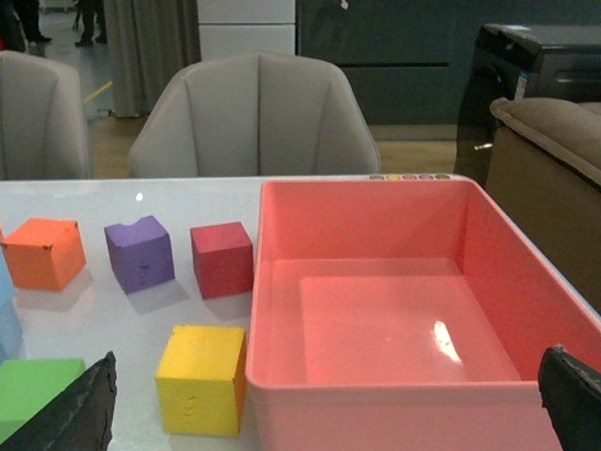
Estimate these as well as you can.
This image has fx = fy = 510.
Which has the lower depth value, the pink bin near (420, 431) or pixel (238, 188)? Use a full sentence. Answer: Out of the pink bin near (420, 431) and pixel (238, 188), closest to the camera is the pink bin near (420, 431).
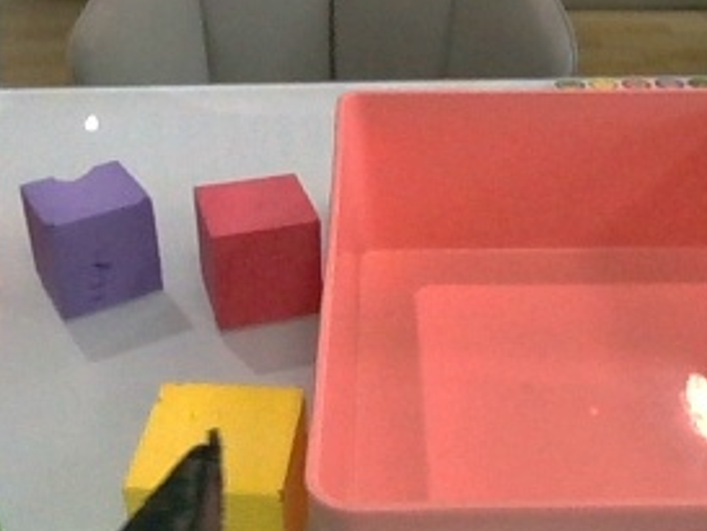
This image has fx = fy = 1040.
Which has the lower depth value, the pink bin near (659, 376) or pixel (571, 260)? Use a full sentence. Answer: Out of the pink bin near (659, 376) and pixel (571, 260), closest to the camera is the pink bin near (659, 376).
